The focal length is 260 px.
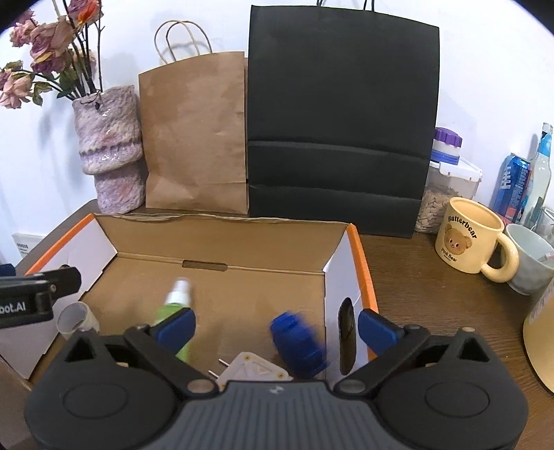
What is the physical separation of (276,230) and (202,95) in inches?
10.01

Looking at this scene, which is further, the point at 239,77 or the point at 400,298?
the point at 239,77

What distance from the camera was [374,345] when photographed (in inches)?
4.26

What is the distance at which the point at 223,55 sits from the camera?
0.978ft

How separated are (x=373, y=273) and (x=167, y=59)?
492 millimetres

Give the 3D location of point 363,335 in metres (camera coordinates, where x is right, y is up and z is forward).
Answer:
(0.043, -0.044, 0.122)

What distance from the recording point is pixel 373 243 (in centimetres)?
34.8

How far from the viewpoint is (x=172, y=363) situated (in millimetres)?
64

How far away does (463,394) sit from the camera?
43 millimetres

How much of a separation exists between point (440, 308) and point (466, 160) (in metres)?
0.333

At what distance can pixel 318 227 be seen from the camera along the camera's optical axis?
10.07 inches

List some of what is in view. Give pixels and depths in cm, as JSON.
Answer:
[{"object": "orange-edged cardboard box", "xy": [360, 262], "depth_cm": 19.7}]

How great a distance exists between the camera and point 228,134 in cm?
35.8

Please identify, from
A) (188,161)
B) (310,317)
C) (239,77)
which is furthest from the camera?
(188,161)

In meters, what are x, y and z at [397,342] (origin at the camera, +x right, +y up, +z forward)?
(0.040, -0.031, 0.076)

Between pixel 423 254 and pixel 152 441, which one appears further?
pixel 423 254

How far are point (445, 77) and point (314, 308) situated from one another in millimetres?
444

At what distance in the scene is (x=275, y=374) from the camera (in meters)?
0.157
